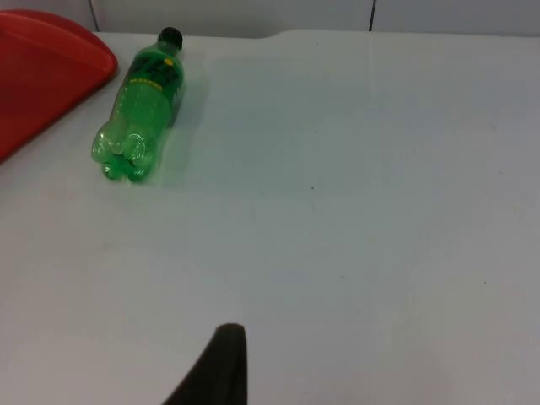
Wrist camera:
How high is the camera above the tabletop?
approx. 381 mm
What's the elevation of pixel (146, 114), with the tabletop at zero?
approx. 49 mm
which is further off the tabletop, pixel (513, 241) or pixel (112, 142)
pixel (112, 142)
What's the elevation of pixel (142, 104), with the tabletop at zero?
approx. 53 mm
